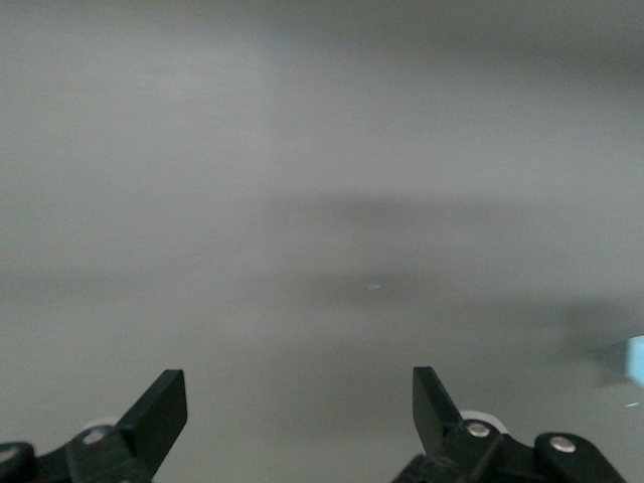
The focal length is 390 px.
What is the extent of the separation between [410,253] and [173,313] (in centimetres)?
27.1

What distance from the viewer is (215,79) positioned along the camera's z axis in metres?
0.370

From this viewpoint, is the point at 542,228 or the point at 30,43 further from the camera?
the point at 542,228

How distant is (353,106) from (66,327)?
38.7 centimetres

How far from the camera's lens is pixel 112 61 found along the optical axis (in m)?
0.357

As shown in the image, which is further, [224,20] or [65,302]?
[65,302]

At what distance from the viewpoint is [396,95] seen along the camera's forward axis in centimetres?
38.9

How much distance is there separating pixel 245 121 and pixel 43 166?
201 mm

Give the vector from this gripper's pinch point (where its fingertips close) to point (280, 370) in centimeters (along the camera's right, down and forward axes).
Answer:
(-4.3, 8.6, 29.7)

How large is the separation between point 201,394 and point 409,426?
0.866 ft

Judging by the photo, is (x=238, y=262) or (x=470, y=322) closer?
(x=238, y=262)

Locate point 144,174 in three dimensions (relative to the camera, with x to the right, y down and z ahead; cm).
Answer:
(-18.0, -7.1, 38.7)

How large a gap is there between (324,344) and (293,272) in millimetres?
98

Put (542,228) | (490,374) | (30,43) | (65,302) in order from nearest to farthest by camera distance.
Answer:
(30,43)
(65,302)
(542,228)
(490,374)

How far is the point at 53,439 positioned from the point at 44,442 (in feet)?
0.036

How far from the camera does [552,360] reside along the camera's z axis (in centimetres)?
49.6

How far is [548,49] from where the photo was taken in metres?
0.390

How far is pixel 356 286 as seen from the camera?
44.1cm

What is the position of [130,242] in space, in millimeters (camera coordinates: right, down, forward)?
(-203, -4, 404)

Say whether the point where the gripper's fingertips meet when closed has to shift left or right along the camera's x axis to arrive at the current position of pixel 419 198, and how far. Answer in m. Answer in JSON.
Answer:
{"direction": "right", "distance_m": 0.111}

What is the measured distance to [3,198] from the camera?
1.249ft

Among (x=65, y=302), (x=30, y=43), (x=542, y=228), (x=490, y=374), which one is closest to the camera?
(x=30, y=43)

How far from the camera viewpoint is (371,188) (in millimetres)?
412

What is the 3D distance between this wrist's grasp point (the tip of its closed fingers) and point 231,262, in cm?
27.5

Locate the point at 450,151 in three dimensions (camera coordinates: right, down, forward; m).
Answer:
(0.132, -0.099, 0.409)

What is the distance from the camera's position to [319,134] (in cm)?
39.2

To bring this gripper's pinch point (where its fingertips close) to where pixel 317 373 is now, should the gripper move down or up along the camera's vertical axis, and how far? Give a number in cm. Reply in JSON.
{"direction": "down", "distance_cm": 9.1}
